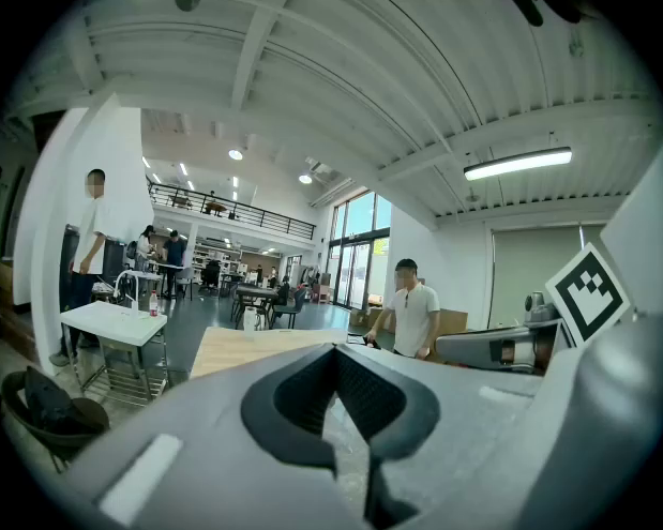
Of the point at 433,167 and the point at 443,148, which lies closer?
the point at 443,148

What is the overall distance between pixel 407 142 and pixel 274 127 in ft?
4.557

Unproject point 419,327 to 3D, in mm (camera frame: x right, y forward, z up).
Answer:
(750, 1236, -532)

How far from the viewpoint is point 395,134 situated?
4.443 ft

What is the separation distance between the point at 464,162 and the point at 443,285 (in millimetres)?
2212

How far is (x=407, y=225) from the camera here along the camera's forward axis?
360.6cm

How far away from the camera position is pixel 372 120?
1.244m

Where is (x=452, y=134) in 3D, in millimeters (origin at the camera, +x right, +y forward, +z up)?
(1203, 1121, 1308)

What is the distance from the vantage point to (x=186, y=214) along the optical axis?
4.556 meters

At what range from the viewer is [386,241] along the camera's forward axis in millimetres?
4526

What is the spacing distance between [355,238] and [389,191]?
3361 millimetres

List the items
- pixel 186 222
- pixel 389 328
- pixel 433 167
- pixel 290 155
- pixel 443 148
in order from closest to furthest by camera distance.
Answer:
pixel 443 148, pixel 433 167, pixel 389 328, pixel 186 222, pixel 290 155

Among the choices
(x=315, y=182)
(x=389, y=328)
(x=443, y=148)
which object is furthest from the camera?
(x=315, y=182)

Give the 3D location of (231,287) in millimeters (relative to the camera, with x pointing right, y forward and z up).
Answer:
(-3094, 4564, -699)

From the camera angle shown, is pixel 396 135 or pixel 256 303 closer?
pixel 396 135

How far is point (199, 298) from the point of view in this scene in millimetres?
3327

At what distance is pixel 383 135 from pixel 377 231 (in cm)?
342.1

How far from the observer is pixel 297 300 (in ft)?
8.120

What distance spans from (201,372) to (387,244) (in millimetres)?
4621

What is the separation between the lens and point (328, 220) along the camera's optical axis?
6562 mm

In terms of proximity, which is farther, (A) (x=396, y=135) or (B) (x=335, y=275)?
(B) (x=335, y=275)

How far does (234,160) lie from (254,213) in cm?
241.3

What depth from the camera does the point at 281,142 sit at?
1.356 m
